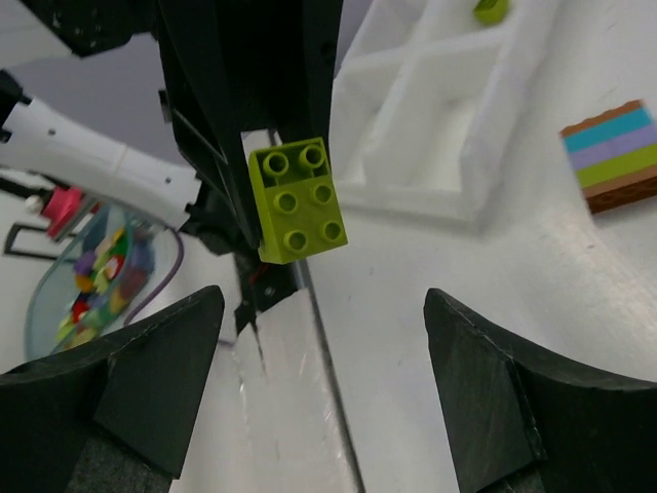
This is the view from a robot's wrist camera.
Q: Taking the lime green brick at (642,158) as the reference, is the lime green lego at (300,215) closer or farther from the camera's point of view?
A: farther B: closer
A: B
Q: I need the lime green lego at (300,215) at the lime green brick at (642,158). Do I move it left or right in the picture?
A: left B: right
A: B
